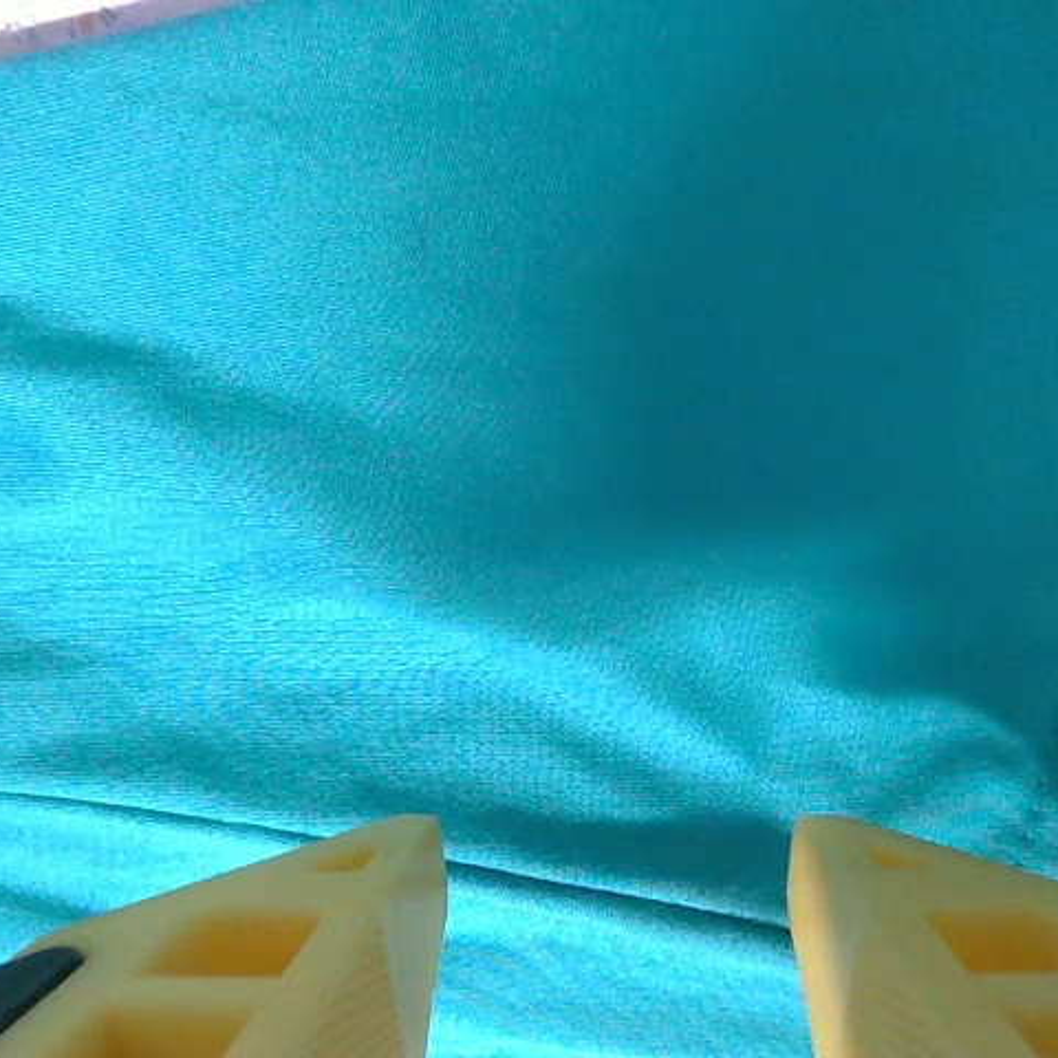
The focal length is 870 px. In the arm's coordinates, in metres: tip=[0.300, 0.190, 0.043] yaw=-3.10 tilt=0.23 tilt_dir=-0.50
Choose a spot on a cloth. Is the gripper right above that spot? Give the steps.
Cloth: pixel (611, 435)
Going straight down, the gripper lands at: (657, 712)
Offset right in the image ≈ -0.006 m
Offset up in the image ≈ 0.039 m
Image right, in the arm's axes = (cos(yaw), sin(yaw)) = (cos(-3.10), sin(-3.10)) = (-0.999, -0.042)
Image up, in the arm's axes = (-sin(yaw), cos(yaw)) = (0.042, -0.999)
Move = offset right * image right + offset up * image up = -0.006 * (-0.999, -0.042) + 0.039 * (0.042, -0.999) = (0.008, -0.039) m
New position = tip + move = (0.300, 0.190) + (0.008, -0.039) = (0.308, 0.151) m
Length of the move = sqrt(0.008^2 + (-0.039)^2) = 0.040 m
Lined up (within 0.02 m)? 0.040 >= 0.02, so no
